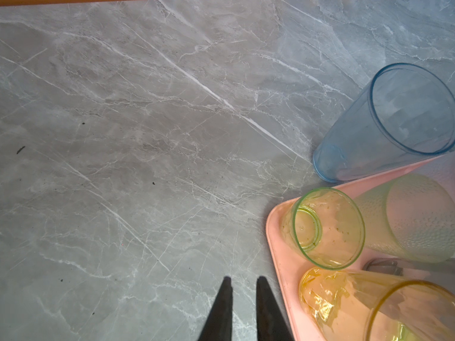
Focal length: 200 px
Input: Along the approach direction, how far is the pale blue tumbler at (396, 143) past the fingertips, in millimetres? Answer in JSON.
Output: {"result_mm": 88}
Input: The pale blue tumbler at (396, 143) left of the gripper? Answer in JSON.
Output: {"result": false}
